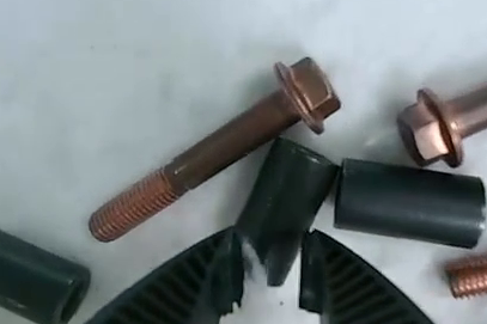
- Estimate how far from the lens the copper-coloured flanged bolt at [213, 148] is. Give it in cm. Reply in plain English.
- The copper-coloured flanged bolt at [213, 148] has a depth from the camera of 13.0 cm.
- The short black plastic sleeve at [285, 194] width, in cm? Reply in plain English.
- The short black plastic sleeve at [285, 194] measures 1.6 cm across.
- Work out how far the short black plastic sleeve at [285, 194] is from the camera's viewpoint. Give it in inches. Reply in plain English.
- Measured from the camera, the short black plastic sleeve at [285, 194] is 5.0 in away.
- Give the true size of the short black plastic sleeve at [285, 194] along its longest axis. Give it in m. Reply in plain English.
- In real life, the short black plastic sleeve at [285, 194] is about 0.029 m long.
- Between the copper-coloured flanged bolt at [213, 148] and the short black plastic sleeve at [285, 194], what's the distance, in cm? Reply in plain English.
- The real-world distance between the copper-coloured flanged bolt at [213, 148] and the short black plastic sleeve at [285, 194] is approximately 2.1 cm.
